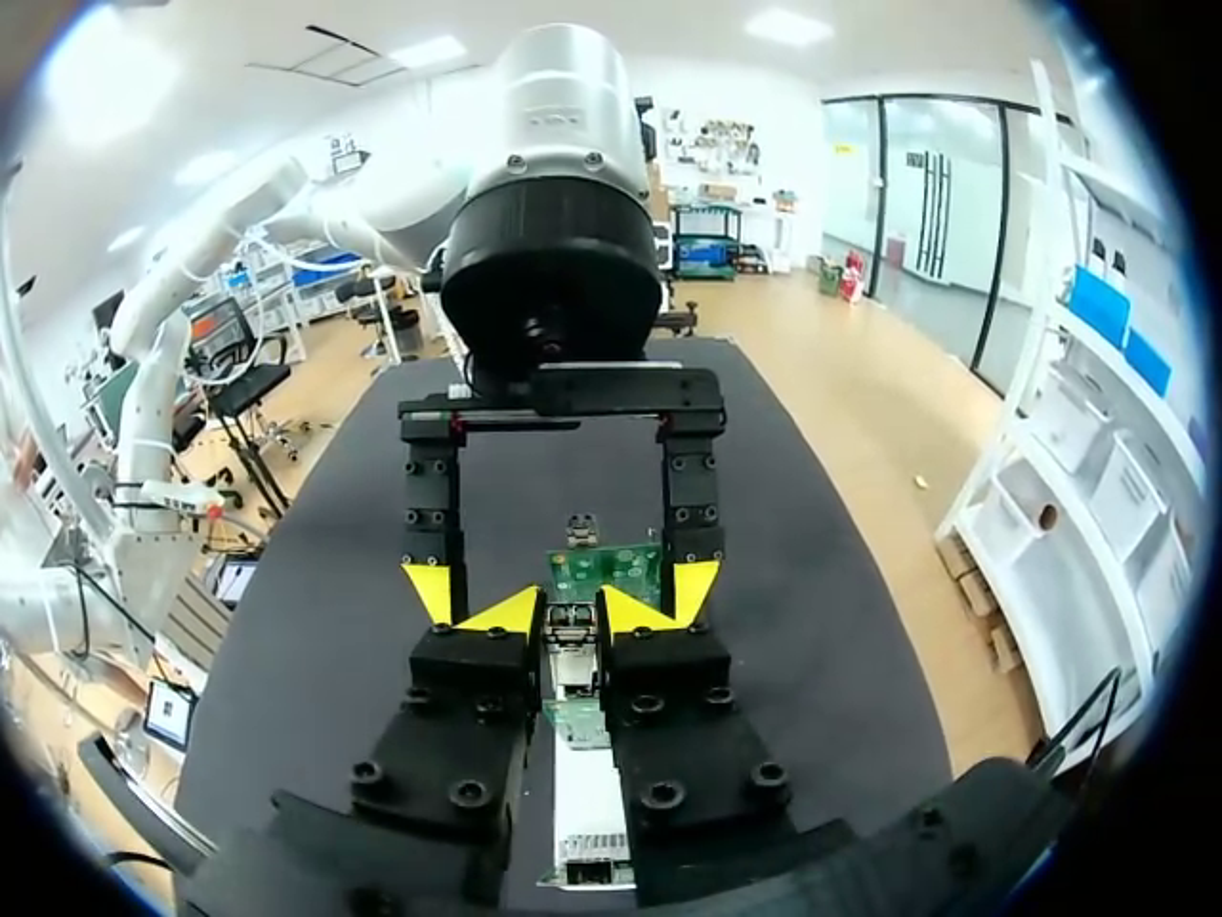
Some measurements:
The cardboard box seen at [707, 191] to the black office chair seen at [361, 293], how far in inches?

They're about 130.4 in apart.

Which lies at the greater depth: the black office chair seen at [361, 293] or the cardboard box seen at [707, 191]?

The cardboard box lies farther out.

